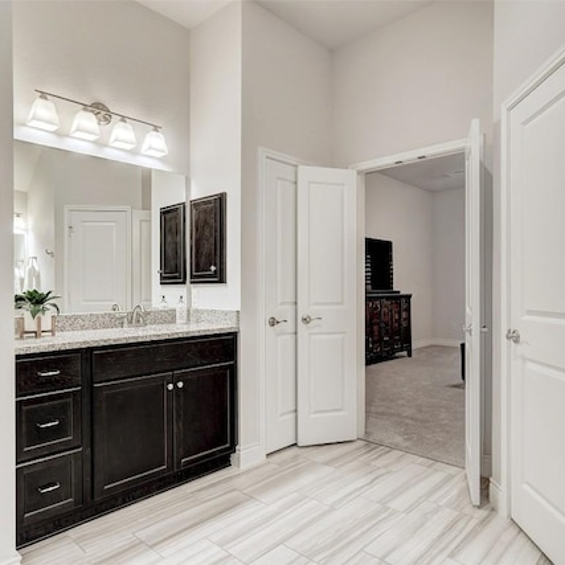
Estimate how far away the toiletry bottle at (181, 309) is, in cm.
318.9
